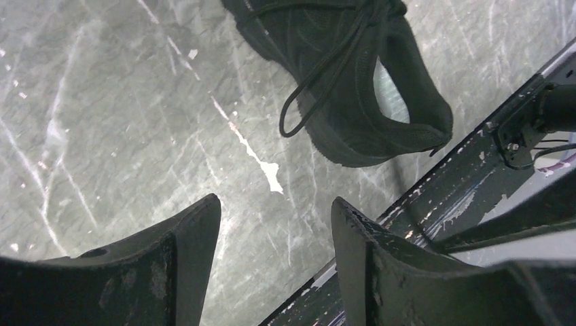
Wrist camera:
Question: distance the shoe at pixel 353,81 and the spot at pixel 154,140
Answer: About 169 millimetres

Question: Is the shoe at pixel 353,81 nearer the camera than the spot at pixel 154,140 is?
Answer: Yes

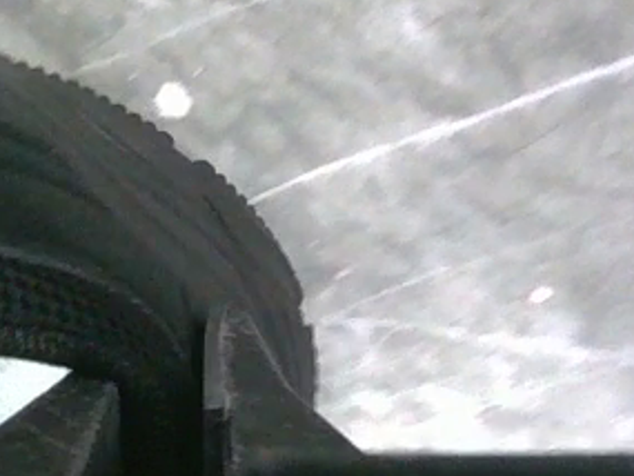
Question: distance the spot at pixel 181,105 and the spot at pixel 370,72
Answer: About 38 millimetres

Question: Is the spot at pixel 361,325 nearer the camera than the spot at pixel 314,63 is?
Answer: No

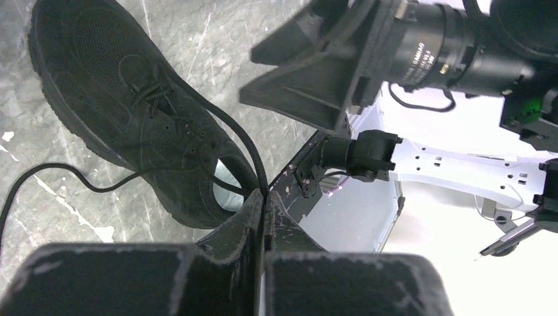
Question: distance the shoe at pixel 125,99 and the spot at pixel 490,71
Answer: About 277 millimetres

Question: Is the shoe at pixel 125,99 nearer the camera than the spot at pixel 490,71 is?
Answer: No

